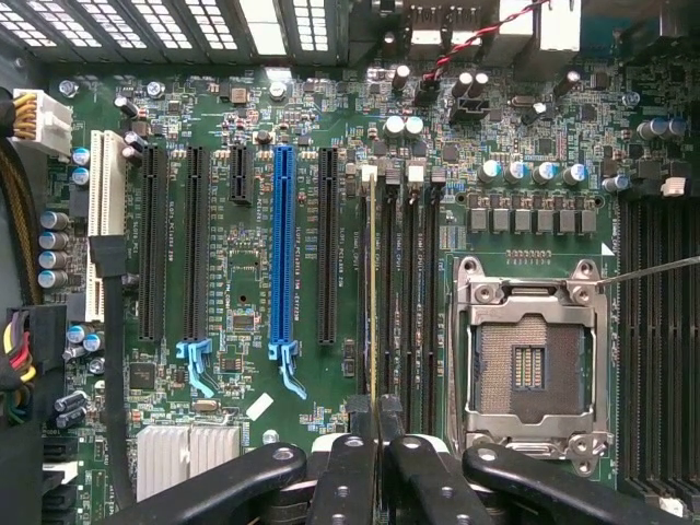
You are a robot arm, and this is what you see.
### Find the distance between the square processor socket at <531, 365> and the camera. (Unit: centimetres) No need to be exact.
Around 20 cm.

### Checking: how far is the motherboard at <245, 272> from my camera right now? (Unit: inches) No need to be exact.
It's about 8 in away.

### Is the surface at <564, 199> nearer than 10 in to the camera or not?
Yep.

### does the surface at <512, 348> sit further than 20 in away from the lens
Nope.

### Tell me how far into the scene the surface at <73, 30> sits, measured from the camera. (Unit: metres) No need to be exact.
I'd estimate 0.18 m.

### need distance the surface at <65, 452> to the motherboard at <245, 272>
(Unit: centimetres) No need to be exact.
Roughly 12 cm in a straight line.

